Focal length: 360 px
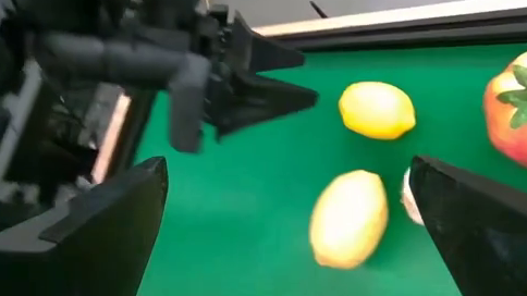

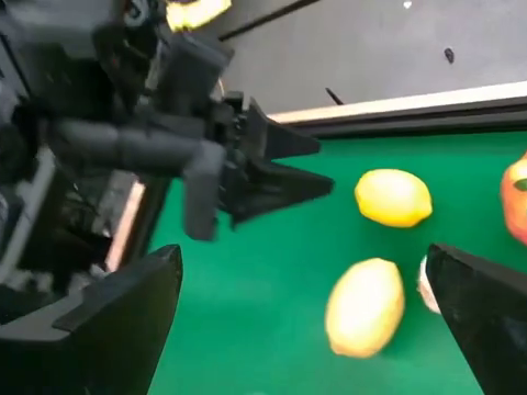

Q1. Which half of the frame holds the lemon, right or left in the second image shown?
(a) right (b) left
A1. a

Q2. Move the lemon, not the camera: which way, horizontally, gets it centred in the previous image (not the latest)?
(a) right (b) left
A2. b

